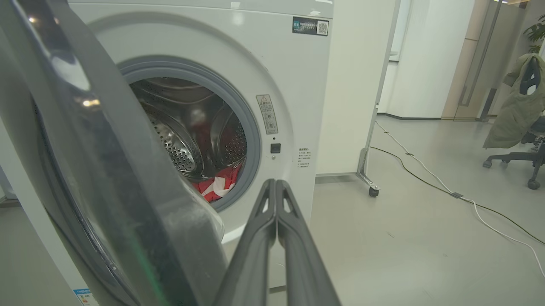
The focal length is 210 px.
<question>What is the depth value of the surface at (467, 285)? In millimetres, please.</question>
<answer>624 millimetres.</answer>
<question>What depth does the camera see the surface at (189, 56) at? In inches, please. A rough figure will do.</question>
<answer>13 inches.</answer>
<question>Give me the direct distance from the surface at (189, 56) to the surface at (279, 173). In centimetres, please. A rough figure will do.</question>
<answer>27 centimetres.</answer>
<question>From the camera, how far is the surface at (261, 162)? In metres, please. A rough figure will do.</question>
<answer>0.43 metres.</answer>
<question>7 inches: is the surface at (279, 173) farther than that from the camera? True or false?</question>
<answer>True.</answer>
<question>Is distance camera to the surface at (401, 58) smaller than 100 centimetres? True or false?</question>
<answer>False.</answer>
